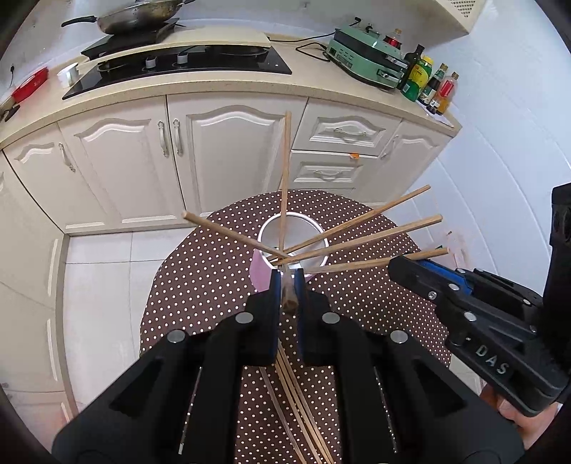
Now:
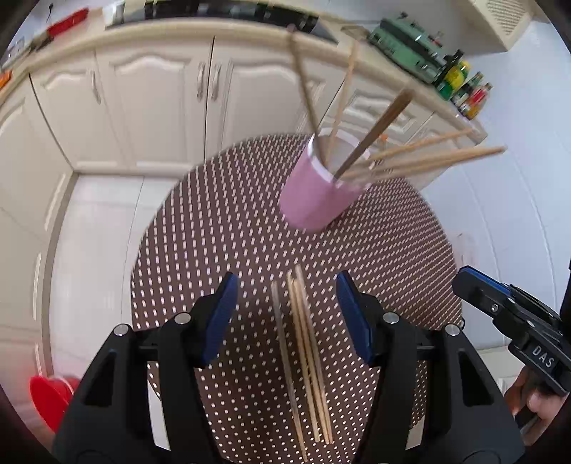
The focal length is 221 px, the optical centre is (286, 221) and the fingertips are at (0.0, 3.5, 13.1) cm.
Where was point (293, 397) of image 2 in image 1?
[290, 434]
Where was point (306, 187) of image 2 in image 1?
[264, 272]
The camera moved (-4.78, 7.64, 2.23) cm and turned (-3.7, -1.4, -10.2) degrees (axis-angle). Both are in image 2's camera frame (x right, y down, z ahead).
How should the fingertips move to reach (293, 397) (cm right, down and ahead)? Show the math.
Match in image 1: (290, 434)
Lens distortion: too large to triangulate
Estimated depth ≈ 18.9 cm
Right of the camera ≈ 0.8 cm
Down from the camera ≈ 19.9 cm
From the fingertips = (right, down, depth) − fingertips = (0.8, 19.9, 18.9) − (0.0, 3.5, 13.1) = (0.8, 16.4, 5.8) cm
Would the fingertips close on that exact spot? no
